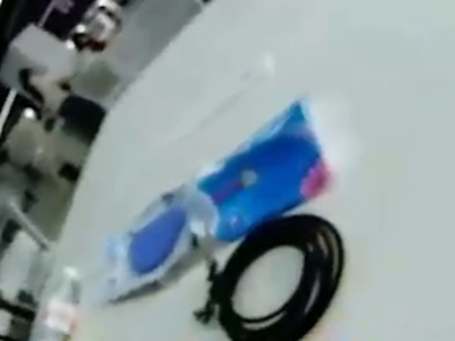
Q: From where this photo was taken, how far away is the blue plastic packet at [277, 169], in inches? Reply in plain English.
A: 11.3 inches, roughly.
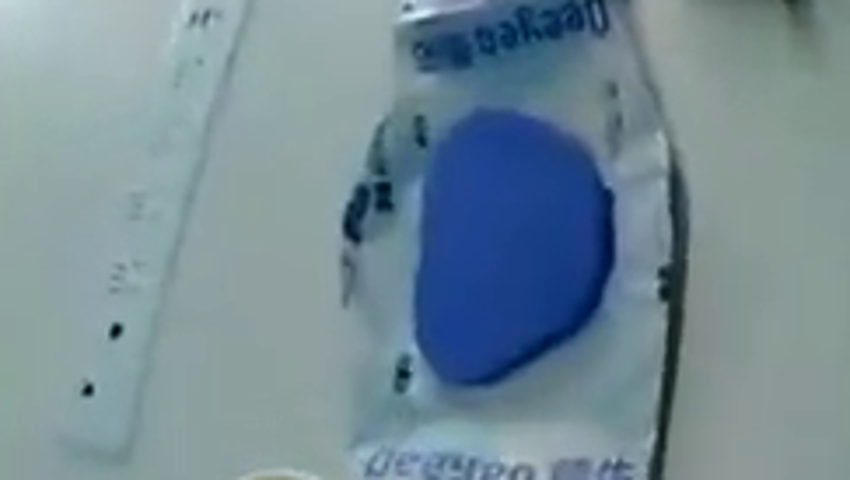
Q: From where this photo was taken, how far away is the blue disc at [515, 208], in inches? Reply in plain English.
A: 10.6 inches, roughly.
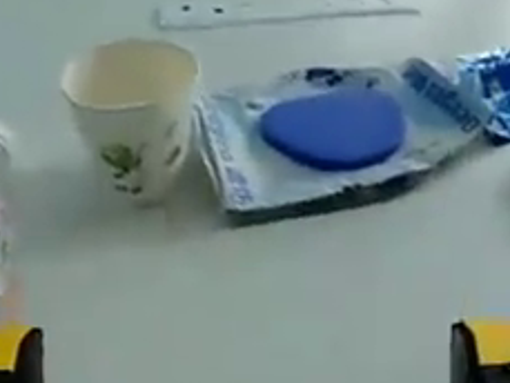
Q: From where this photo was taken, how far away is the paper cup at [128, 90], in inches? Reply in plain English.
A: 10.7 inches, roughly.
